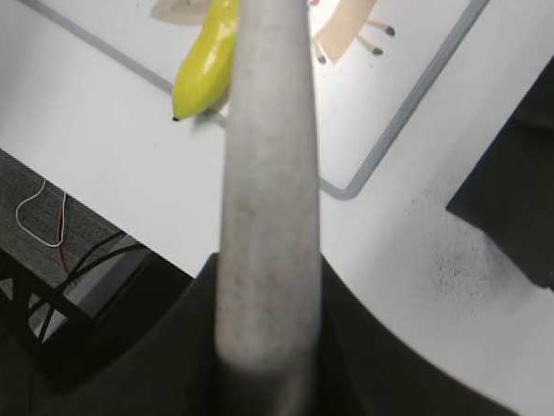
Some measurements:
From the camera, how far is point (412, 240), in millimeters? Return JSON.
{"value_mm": 340}
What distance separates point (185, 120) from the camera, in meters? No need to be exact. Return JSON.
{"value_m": 0.36}
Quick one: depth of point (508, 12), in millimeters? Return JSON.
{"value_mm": 297}
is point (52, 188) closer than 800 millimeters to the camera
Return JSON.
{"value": false}
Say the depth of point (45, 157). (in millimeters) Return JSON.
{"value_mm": 401}
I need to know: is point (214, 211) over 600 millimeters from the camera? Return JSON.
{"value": false}
